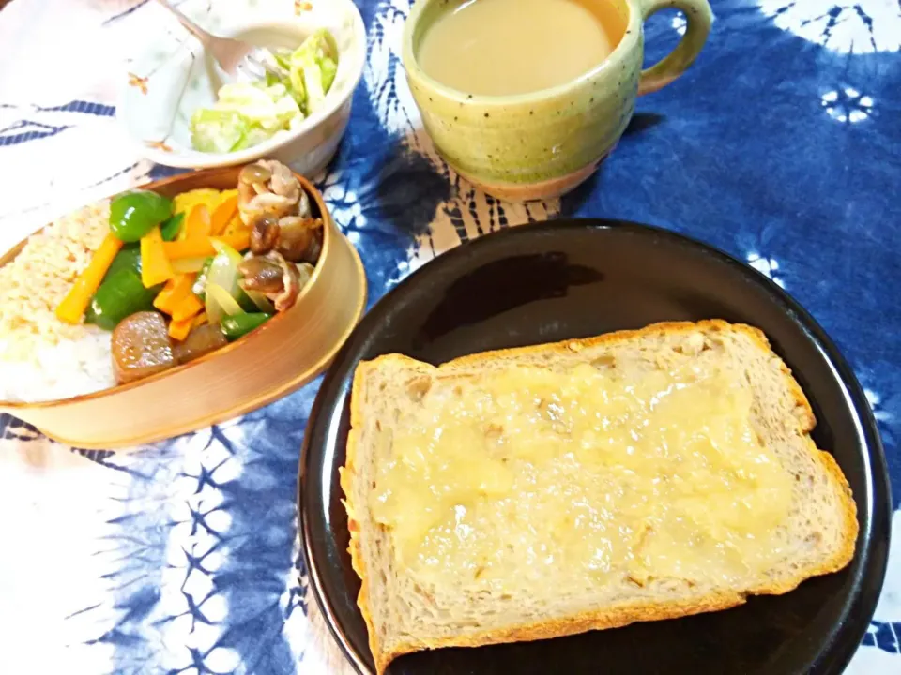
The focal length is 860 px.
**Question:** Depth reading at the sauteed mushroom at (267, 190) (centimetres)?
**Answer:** ~34.5 cm

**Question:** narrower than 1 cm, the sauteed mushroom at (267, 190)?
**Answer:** no

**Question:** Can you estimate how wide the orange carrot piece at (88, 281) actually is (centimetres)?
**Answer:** ~0.9 cm

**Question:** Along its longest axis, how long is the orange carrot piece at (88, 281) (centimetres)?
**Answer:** ~4.0 cm

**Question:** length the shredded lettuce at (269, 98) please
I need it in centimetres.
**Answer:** ~7.8 cm

